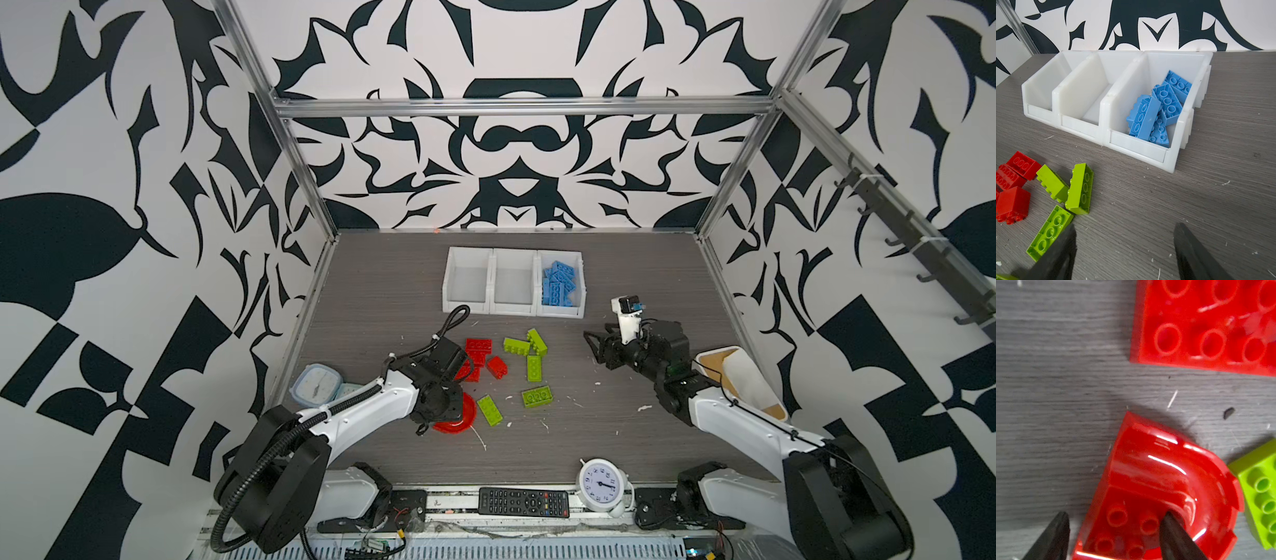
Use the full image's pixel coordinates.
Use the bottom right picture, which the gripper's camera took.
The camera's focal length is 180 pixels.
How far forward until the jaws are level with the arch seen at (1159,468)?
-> 0.2 inches
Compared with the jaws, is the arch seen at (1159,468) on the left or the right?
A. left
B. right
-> B
